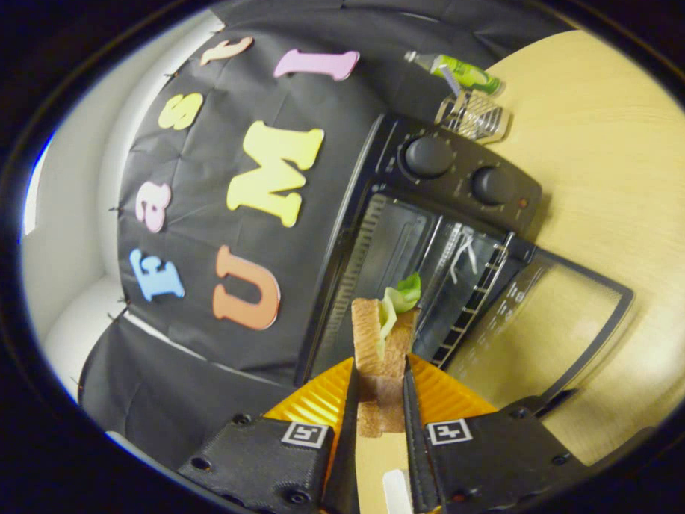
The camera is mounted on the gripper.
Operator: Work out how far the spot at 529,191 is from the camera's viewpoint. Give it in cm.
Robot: 17.2 centimetres from the camera.
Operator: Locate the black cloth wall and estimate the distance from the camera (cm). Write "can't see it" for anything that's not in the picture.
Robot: 211,288, 82.4 centimetres
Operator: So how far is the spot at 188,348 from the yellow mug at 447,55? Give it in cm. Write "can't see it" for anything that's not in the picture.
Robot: can't see it
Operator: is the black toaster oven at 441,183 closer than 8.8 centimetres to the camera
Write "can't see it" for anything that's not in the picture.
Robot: no
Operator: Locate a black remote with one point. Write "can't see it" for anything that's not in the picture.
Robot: can't see it
